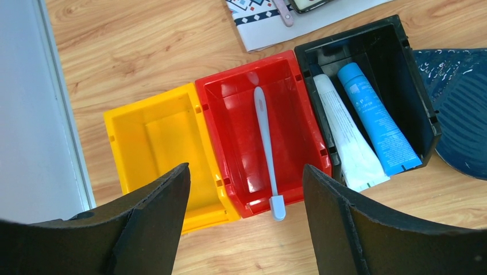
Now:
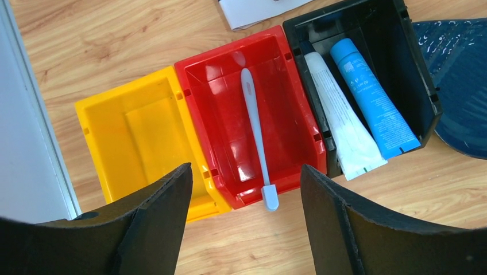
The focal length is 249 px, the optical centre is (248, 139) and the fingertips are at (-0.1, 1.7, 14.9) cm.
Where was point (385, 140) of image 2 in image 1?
[387, 157]
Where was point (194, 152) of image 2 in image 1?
[209, 162]
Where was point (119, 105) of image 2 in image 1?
[141, 116]
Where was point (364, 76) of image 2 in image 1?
[368, 98]
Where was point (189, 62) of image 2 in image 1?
[209, 79]
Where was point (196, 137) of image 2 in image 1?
[211, 148]
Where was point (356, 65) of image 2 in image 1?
[362, 87]
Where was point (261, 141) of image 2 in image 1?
[270, 154]
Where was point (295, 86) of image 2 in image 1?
[304, 105]
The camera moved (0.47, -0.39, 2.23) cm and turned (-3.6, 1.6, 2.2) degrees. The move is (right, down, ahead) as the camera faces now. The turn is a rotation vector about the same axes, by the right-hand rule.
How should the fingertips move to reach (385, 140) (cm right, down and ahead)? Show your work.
Match in image 1: (387, 157)
Lens distortion: small
Without the rotation = (387, 157) rotated by (3.6, -1.6, -2.2) degrees = (378, 136)
Shift in x = 378 − 385 = -7 px, too small to triangulate
Estimated depth ≈ 27.2 cm
Right of the camera ≈ 15.1 cm
Down from the camera ≈ 0.0 cm
Offset = (right, down, depth) − fingertips = (15.1, 0.0, 27.2) − (-0.1, 1.7, 14.9) = (15.2, -1.7, 12.3) cm
Between the fingers? no
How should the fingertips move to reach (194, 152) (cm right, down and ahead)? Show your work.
Match in image 1: (209, 162)
Lens distortion: small
Without the rotation = (209, 162) rotated by (3.6, -1.6, -2.2) degrees = (203, 148)
Shift in x = 203 − 194 = 9 px, too small to triangulate
Estimated depth ≈ 26.3 cm
Right of the camera = (x − centre x) × depth / focal length = (194 − 248) × 26.3 / 249 = -5.7 cm
Down from the camera = (y − centre y) × depth / focal length = (152 − 139) × 26.3 / 249 = 1.4 cm
Offset = (right, down, depth) − fingertips = (-5.7, 1.4, 26.3) − (-0.1, 1.7, 14.9) = (-5.6, -0.3, 11.4) cm
Between the fingers? no
